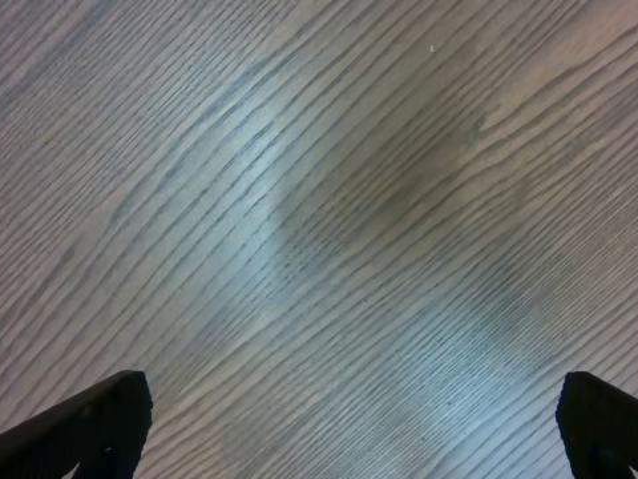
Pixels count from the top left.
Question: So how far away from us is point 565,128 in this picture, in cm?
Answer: ~26.6 cm

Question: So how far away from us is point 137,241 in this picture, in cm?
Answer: ~28.4 cm

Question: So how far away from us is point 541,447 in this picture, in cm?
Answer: ~31.2 cm

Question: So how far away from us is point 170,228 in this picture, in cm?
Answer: ~28.2 cm

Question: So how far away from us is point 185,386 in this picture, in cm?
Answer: ~30.4 cm

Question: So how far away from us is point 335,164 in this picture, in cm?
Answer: ~27.2 cm

